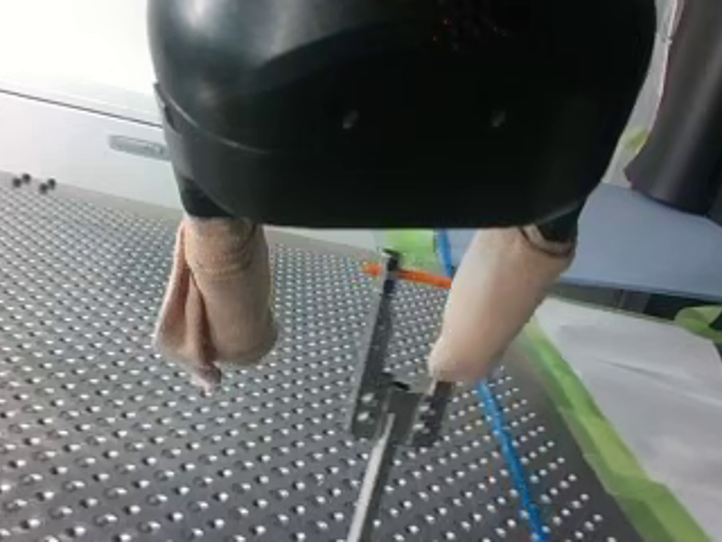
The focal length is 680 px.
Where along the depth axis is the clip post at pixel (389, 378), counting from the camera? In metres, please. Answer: About 0.223 m.
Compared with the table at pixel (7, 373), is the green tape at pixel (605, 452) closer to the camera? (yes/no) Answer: No.
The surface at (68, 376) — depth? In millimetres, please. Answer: About 413 mm.
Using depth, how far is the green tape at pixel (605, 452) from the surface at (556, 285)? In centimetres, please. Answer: About 44.5 cm.
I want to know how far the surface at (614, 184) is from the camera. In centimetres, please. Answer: About 152.0 cm.
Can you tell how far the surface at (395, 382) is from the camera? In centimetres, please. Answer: About 22.4 cm.
